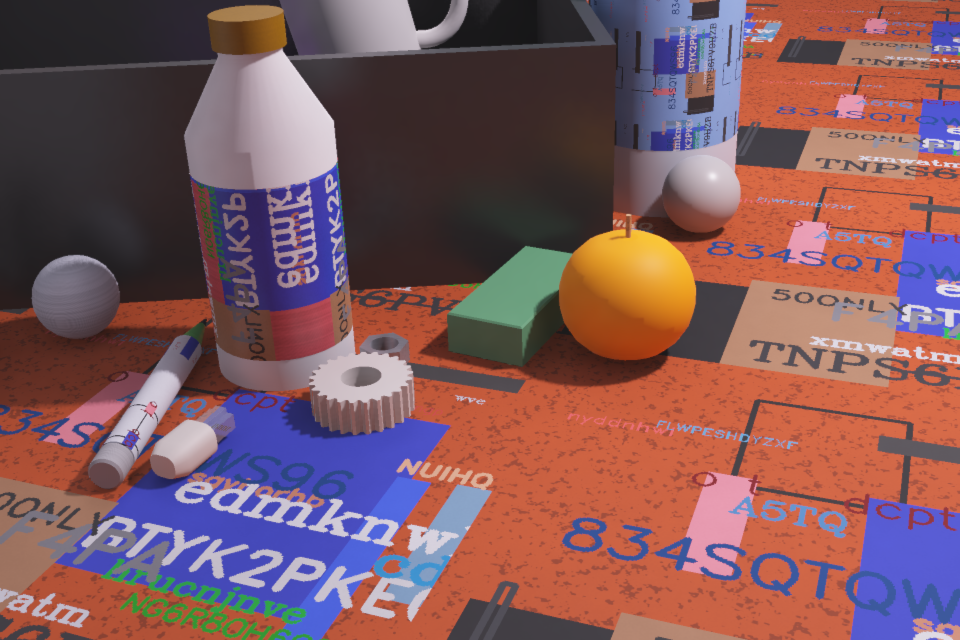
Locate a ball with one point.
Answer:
(75,296)

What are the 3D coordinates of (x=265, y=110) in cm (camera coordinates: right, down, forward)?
(-8.5, -8.3, 46.2)

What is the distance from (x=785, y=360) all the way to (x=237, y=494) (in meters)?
0.245

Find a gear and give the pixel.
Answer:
(362, 393)

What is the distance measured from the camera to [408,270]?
0.596 meters

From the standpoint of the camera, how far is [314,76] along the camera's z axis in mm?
548

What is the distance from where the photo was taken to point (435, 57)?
54.8cm

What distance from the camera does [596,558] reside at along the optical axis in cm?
39.9

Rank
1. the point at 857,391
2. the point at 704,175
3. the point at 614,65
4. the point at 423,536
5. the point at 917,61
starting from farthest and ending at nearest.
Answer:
the point at 917,61
the point at 704,175
the point at 614,65
the point at 857,391
the point at 423,536

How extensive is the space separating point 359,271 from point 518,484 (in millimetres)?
193

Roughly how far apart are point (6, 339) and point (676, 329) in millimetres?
319

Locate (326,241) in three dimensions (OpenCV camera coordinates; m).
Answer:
(-0.065, -0.033, 0.492)

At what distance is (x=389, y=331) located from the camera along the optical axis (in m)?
0.556

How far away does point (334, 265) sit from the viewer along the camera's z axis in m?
0.500

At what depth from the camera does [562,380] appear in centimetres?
50.9

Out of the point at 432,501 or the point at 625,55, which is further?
the point at 625,55

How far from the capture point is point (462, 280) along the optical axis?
0.600 m

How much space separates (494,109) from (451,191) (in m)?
0.046

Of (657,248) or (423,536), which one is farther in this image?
(657,248)
